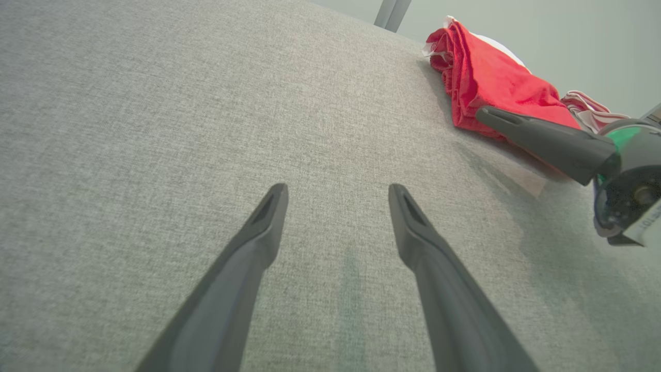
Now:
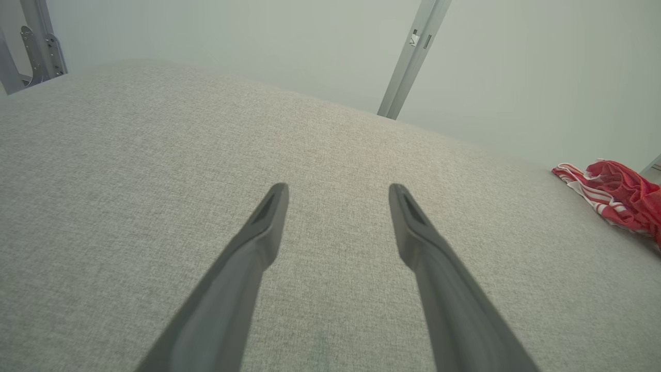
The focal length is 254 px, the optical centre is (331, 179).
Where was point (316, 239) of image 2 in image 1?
[270, 149]
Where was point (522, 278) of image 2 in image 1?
[523, 205]
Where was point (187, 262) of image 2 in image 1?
[81, 169]
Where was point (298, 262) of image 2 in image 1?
[242, 174]
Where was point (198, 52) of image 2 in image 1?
out of view
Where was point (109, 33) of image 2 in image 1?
out of view
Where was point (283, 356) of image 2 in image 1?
hidden
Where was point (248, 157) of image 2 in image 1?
[186, 47]
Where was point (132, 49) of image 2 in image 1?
out of view
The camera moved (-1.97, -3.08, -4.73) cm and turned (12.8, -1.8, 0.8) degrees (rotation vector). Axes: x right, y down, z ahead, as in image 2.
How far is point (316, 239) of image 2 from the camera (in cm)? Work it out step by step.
In image 1: (270, 149)
Lens distortion: small
With the camera's turn undone = (270, 149) rotated by (-12.8, 1.8, -0.8) degrees = (278, 207)
Shift in x = 278 - 316 = -38 px
Pixels from centre = 278 - 331 = -53 px
Depth = (focal length * move right - pixels from centre * move ahead) / shift = (254 * (-1.97) - (-53) * (-4.73)) / (-38) = (-500.38 - 250.69) / (-38) = -751.07 / (-38) = 19.8 cm
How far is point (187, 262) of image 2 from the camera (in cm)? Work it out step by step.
In image 1: (81, 169)
Lens distortion: too large to triangulate
Estimated depth: about 16.1 cm
